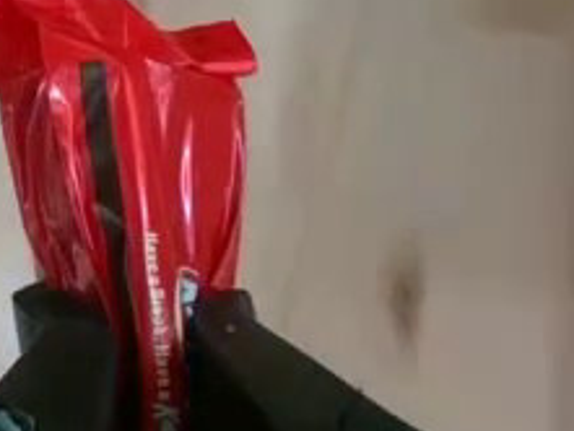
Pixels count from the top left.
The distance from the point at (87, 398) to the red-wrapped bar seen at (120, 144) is 3.3 centimeters.
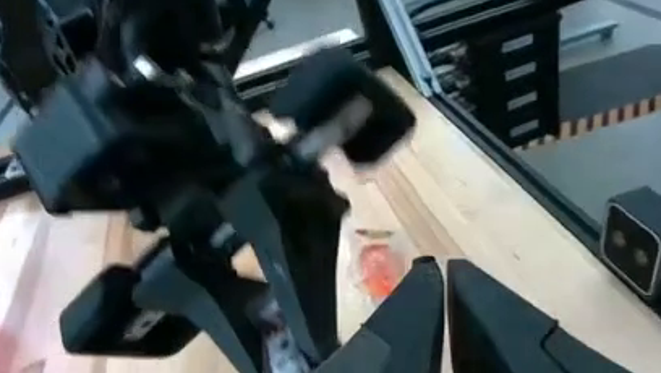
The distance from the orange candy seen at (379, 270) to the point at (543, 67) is 47.8 centimeters.
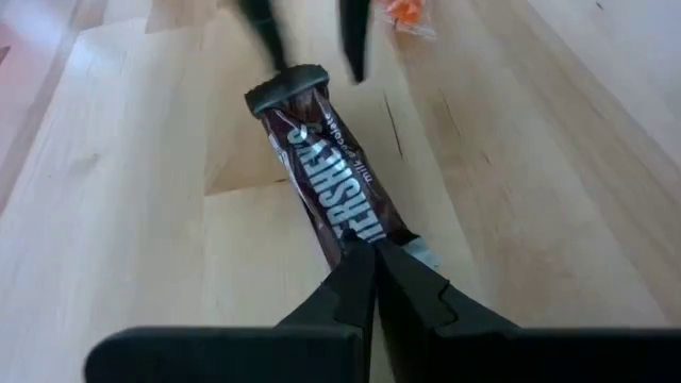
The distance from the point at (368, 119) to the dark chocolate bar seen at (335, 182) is 3.7 centimeters.
